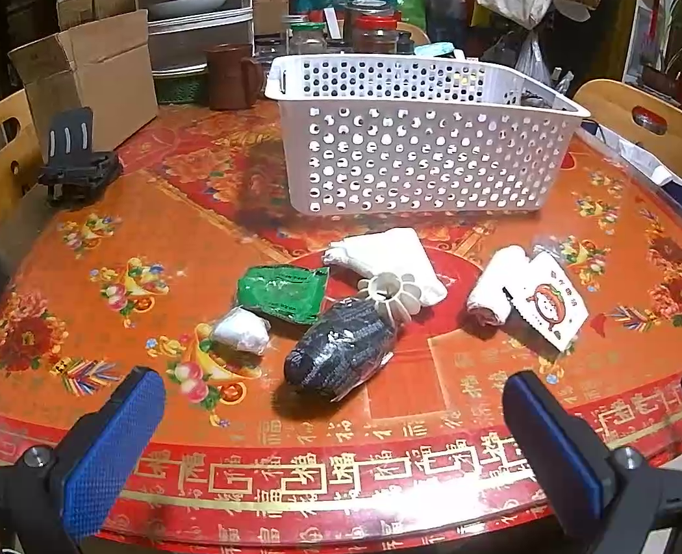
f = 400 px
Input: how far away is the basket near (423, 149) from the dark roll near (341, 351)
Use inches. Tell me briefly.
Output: 7.6 inches
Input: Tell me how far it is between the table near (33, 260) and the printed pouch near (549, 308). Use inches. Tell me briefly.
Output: I get 18.4 inches.
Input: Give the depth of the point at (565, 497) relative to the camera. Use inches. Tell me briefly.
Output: Estimated at 2.7 inches.
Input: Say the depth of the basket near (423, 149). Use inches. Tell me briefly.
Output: Around 12.5 inches.
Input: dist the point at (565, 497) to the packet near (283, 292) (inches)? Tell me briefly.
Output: I'd say 9.2 inches.
